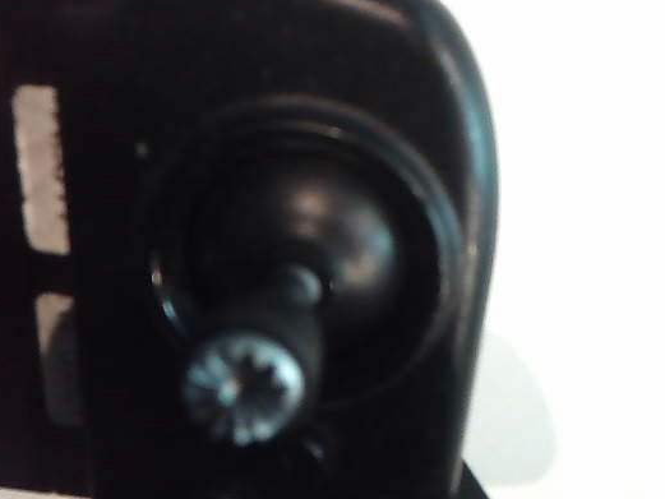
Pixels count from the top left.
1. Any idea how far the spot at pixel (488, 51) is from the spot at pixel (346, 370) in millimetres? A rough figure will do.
Around 55 mm.
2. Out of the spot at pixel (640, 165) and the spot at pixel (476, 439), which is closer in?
The spot at pixel (640, 165).
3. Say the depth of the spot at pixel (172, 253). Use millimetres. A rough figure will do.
Around 62 mm.
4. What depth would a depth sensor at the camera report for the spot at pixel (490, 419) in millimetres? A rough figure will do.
Around 113 mm.
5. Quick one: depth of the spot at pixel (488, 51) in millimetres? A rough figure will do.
Around 87 mm.
